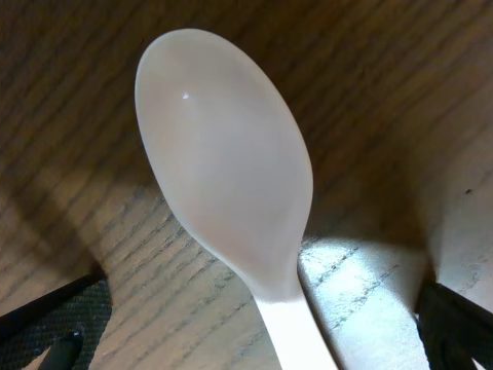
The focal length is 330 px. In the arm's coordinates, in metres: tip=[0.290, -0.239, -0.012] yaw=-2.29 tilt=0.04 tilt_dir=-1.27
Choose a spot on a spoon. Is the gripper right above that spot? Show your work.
Spoon: at (226, 149)
Going straight down, the gripper lands at: (260, 305)
Offset right in the image ≈ -0.008 m
Offset up in the image ≈ 0.047 m
Image right, in the arm's axes = (cos(yaw), sin(yaw)) = (cos(-2.29), sin(-2.29)) = (-0.659, -0.752)
Image up, in the arm's axes = (-sin(yaw), cos(yaw)) = (0.752, -0.659)
Move = offset right × image right + offset up × image up = -0.008 × (-0.659, -0.752) + 0.047 × (0.752, -0.659) = (0.041, -0.025) m
Goal = tip + move = (0.290, -0.239) + (0.041, -0.025) = (0.331, -0.264) m
Distance to move = √(0.041² + (-0.025)²) = 0.048 m
Lined up (within 0.02 m)? 0.048 ≥ 0.02, so no
